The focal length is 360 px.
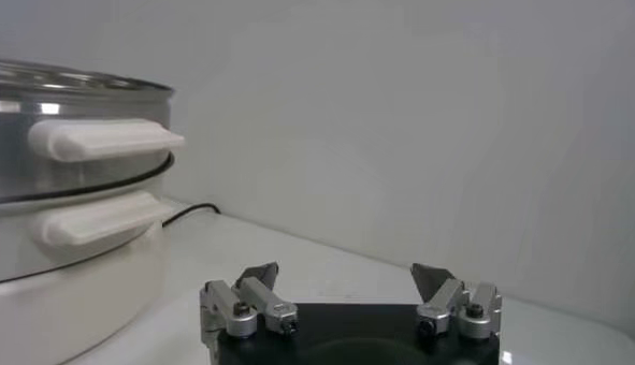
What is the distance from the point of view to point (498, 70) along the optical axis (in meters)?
0.45

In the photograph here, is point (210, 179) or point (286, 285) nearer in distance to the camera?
point (286, 285)

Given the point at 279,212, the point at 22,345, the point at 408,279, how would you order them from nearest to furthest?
the point at 22,345 < the point at 408,279 < the point at 279,212

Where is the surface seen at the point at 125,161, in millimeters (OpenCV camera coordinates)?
(-147, -16, 276)

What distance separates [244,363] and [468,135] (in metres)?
0.44

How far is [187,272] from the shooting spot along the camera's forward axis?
0.44 m

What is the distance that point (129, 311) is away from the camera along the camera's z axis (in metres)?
0.33

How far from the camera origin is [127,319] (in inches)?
12.79

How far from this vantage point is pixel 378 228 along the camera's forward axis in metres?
0.55

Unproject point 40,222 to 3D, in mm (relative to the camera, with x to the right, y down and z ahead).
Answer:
(-174, 25, 228)

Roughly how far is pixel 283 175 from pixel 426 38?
296 millimetres

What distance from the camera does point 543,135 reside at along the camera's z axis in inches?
17.28

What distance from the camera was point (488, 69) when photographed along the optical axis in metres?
0.45

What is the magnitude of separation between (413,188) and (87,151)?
0.41 m

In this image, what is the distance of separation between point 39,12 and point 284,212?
0.65 metres

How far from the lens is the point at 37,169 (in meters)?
0.23

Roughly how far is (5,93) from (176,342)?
232mm

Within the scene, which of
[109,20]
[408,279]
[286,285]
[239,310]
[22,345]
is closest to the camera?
[239,310]

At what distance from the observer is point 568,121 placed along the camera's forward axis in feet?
1.40

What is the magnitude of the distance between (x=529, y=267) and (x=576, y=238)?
7.0 centimetres

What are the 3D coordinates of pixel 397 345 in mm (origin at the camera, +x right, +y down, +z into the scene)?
(31, 63, 135)

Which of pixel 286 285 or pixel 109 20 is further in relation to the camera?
pixel 109 20

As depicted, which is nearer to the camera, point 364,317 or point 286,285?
point 364,317
